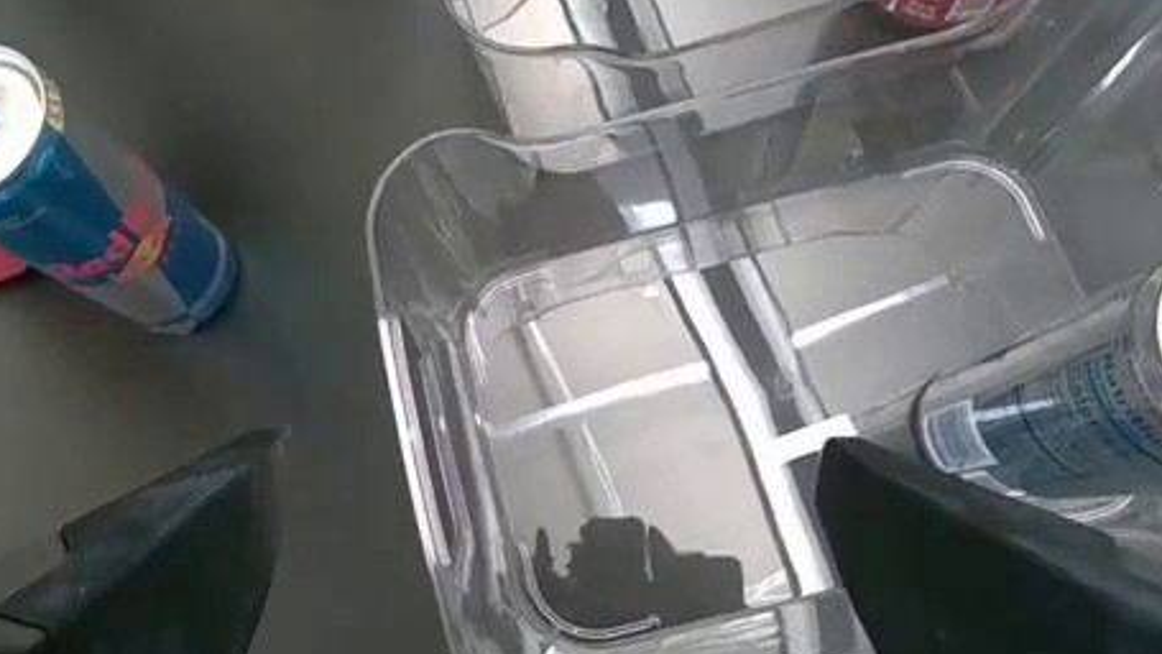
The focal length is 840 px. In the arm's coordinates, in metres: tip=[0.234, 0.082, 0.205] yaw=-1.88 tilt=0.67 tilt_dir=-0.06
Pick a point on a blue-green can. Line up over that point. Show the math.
Blue-green can: pixel (1137, 404)
Spot straight below the gripper: (617, 526)
Error right in the picture ≈ 0.119 m
Error up in the picture ≈ 0.020 m
Picture right, in the arm's axes = (cos(yaw), sin(yaw)) = (cos(-1.88), sin(-1.88)) = (-0.304, -0.953)
Picture up, in the arm's axes = (-sin(yaw), cos(yaw)) = (0.953, -0.304)
Move = error right × picture right + error up × picture up = 0.119 × (-0.304, -0.953) + 0.020 × (0.953, -0.304) = (-0.017, -0.119) m
Goal = tip + move = (0.234, 0.082) + (-0.017, -0.119) = (0.217, -0.037) m
Distance to move = √((-0.017)² + (-0.119)²) = 0.120 m
Lined up before the move (within 0.02 m)? 0.120 ≥ 0.02, so no
